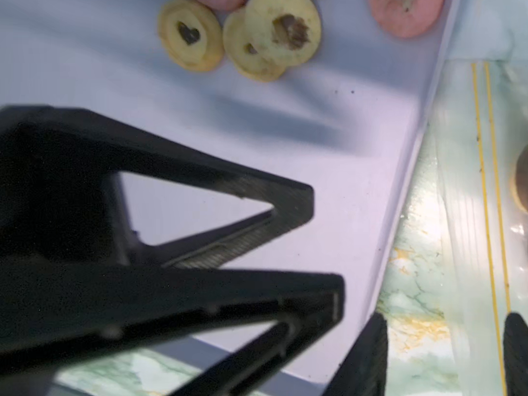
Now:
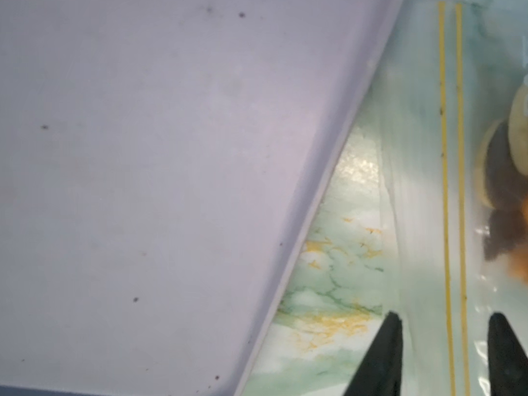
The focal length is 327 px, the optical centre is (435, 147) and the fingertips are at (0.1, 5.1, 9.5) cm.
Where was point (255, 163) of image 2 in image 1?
[360, 187]
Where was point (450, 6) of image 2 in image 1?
[480, 64]
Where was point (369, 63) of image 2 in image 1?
[426, 112]
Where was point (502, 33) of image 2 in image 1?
[523, 77]
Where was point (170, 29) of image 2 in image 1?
[317, 106]
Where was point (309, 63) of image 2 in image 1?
[391, 117]
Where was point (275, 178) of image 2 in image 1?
[373, 198]
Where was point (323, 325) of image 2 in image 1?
[413, 327]
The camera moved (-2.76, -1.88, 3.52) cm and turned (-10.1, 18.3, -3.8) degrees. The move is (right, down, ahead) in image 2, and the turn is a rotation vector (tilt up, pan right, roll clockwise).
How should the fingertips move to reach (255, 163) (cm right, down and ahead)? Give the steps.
Same point in image 1: (360, 187)
Lens distortion: small, but non-square pixels can throw off triangulation
Estimated depth ≈ 11.6 cm
Right of the camera = (x - centre x) * depth / focal length = (255 - 435) * 11.6 / 327 = -6.4 cm
Down from the camera = (y - centre y) * depth / focal length = (163 - 147) * 11.6 / 327 = 0.6 cm
From the fingertips = (right, down, depth) - fingertips = (-6.4, 0.6, 11.6) - (0.1, 5.1, 9.5) = (-6.5, -4.5, 2.1) cm
Between the fingers? no
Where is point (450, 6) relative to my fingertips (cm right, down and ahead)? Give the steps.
Same point in image 1: (480, 64)
Lens distortion: small
Corrected for the turn = (480, 64) rotated by (10.1, -18.3, 3.8) degrees = (382, -2)
Shift in x = 382 - 450 = -68 px
Pixels from centre = 382 - 435 = -53 px
Depth = (focal length * move right - pixels from centre * move ahead) / shift = (327 * (-2.76) - (-53) * 3.52) / (-68) = (-902.52 - (-186.56)) / (-68) = -715.96 / (-68) = 10.5 cm
Right of the camera ≈ 0.5 cm
Down from the camera ≈ -4.2 cm
From the fingertips = (right, down, depth) - fingertips = (0.5, -4.2, 10.5) - (0.1, 5.1, 9.5) = (0.4, -9.3, 1.0) cm
Between the fingers? no
